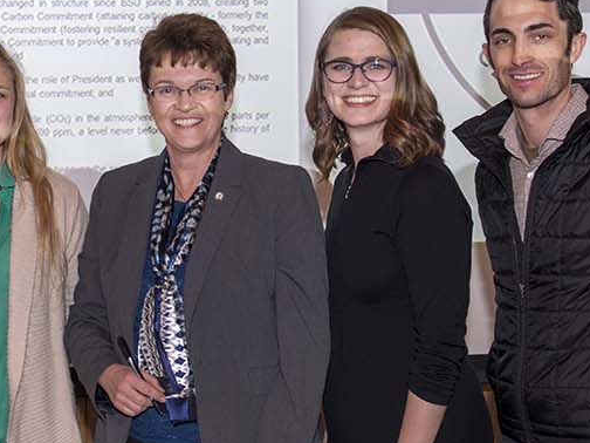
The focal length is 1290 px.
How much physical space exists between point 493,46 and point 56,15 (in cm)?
154

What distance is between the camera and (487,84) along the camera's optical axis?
3597 mm

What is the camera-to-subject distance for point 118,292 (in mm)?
2145

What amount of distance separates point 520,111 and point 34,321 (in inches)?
34.5

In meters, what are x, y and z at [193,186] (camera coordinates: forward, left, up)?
(2.20, 0.17, 0.06)

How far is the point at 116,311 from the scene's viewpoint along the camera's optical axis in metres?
2.15

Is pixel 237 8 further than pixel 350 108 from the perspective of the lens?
Yes

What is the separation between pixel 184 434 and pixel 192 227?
0.34 metres

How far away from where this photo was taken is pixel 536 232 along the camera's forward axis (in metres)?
2.03

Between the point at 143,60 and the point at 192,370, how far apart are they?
531 mm

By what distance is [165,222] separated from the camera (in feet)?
7.13

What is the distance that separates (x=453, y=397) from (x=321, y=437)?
12.1 inches

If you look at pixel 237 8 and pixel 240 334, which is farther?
pixel 237 8

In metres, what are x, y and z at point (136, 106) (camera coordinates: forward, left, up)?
(3.35, 0.42, 0.30)

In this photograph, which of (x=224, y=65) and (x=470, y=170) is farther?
(x=470, y=170)

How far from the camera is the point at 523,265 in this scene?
2057mm

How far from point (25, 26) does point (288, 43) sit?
0.70 m

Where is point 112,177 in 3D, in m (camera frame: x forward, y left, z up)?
(2.25, 0.32, 0.08)

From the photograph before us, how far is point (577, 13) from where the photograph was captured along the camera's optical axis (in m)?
2.10

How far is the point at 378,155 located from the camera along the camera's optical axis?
2181 mm

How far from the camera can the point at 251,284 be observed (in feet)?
6.86
